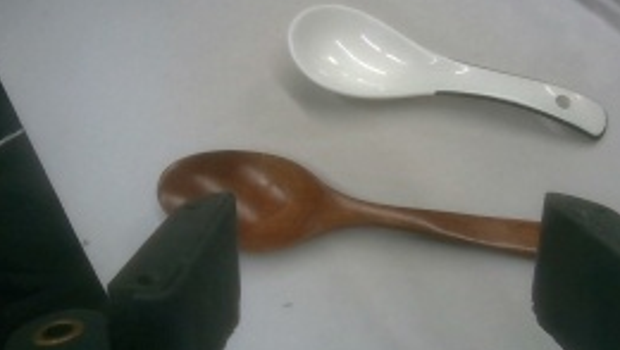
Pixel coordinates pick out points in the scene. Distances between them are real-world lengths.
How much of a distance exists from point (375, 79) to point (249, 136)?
2.37 inches

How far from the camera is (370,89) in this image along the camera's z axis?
0.710 feet

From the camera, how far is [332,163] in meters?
0.218

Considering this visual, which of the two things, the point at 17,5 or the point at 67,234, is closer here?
the point at 67,234

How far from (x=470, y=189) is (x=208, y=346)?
0.482ft

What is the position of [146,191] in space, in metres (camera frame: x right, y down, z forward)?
(-0.069, 0.007, 0.226)

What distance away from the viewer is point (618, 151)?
0.654 feet

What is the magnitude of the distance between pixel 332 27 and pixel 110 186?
0.119 metres

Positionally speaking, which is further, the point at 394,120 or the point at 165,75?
the point at 165,75

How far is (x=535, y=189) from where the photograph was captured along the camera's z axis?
198mm

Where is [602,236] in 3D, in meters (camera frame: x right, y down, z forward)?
(0.046, 0.010, 0.078)

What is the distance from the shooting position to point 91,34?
0.272 metres

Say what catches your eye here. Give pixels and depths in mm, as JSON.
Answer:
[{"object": "wooden spoon", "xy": [313, 210], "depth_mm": 195}, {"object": "white ceramic spoon", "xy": [397, 67], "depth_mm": 219}]

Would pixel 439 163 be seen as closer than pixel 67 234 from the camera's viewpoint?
Yes

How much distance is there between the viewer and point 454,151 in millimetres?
211

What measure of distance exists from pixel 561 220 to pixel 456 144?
127 mm

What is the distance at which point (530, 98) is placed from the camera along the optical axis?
20.2cm

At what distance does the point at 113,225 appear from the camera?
0.726 ft
